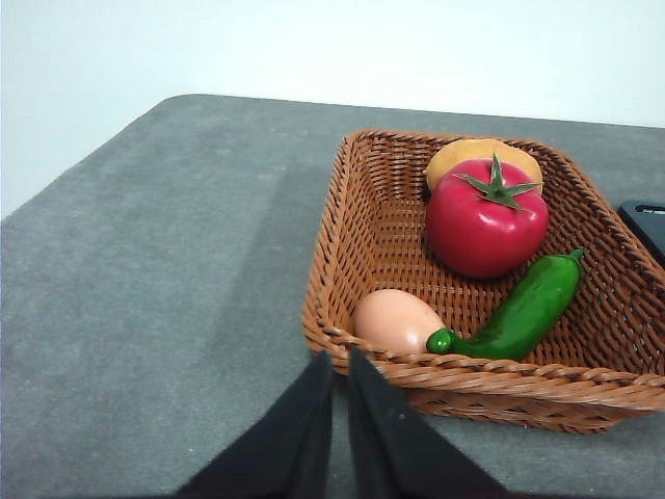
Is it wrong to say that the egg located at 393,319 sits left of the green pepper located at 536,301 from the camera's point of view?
no
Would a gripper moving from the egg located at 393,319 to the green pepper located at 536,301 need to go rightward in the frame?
yes
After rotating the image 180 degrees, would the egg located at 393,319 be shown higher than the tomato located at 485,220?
yes
